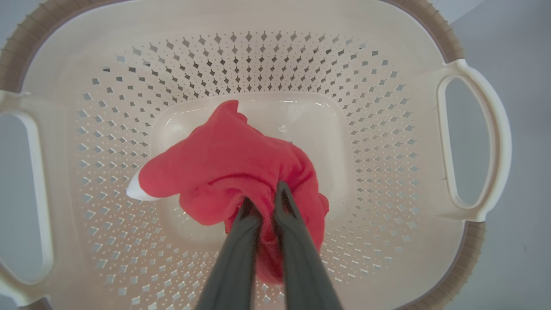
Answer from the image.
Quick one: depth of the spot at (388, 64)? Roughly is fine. around 6 in
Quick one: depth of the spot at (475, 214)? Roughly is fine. around 4 in
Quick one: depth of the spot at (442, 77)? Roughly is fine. around 5 in
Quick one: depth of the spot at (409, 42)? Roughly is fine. around 5 in
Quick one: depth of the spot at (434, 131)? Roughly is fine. around 5 in
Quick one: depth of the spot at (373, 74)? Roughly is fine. around 6 in
